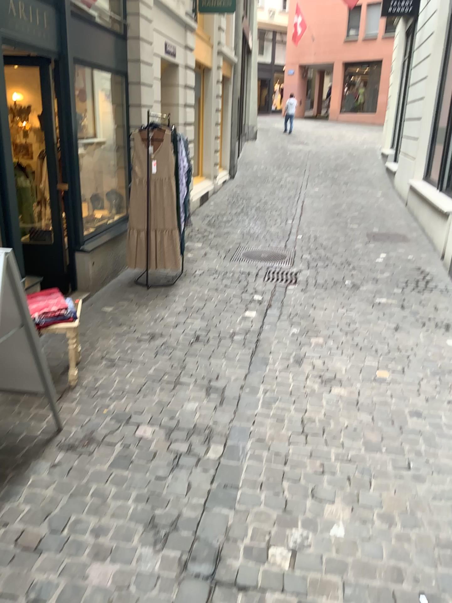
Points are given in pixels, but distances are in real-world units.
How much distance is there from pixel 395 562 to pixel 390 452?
75 centimetres

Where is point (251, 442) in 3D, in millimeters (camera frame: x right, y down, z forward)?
(143, 790, 2676)

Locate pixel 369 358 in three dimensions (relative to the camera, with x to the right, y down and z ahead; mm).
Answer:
(1079, 471, 3740)

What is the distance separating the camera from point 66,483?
2.33 meters

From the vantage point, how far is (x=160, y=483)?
2.37 metres

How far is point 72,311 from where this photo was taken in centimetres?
315

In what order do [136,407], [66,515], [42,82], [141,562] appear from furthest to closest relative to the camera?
[42,82] > [136,407] > [66,515] > [141,562]

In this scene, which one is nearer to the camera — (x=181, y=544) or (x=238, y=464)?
(x=181, y=544)

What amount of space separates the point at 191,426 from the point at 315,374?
1.09m

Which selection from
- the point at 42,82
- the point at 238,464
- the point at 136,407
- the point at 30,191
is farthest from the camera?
the point at 42,82

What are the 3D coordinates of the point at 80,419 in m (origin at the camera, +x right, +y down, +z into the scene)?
(-0.82, 0.71, 2.84)

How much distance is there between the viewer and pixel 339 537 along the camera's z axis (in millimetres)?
2055

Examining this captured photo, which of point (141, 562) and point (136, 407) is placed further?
point (136, 407)

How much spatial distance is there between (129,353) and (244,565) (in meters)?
2.07

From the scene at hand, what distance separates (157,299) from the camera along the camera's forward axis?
4762 mm

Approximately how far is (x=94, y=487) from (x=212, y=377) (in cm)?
125

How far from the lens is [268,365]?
11.9ft

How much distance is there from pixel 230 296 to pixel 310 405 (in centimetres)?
189

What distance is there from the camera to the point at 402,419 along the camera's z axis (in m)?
2.94

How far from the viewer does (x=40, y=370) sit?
252 cm

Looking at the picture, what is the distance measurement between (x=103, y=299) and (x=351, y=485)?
10.4 ft

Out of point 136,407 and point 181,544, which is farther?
point 136,407

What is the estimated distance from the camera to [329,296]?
482 centimetres
